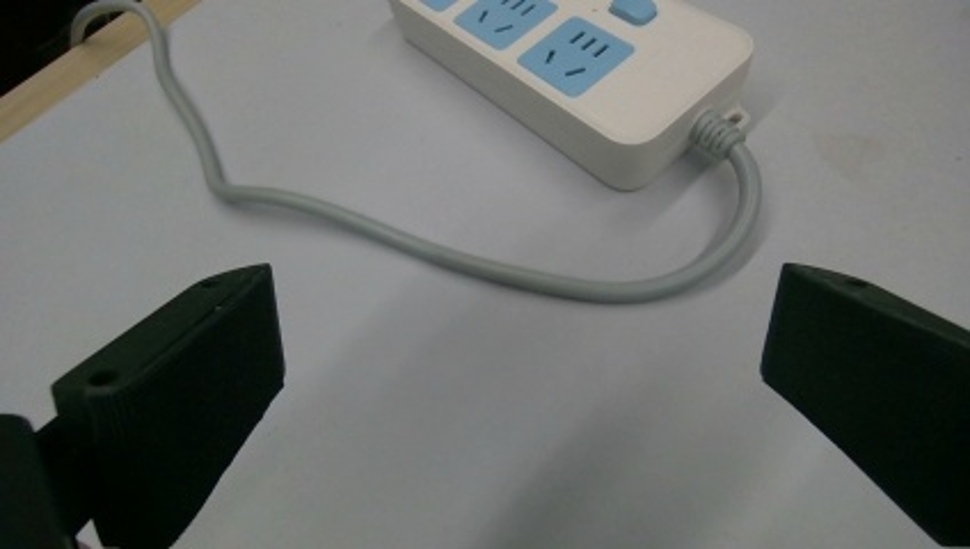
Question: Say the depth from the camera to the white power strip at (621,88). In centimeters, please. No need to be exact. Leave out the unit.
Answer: 18

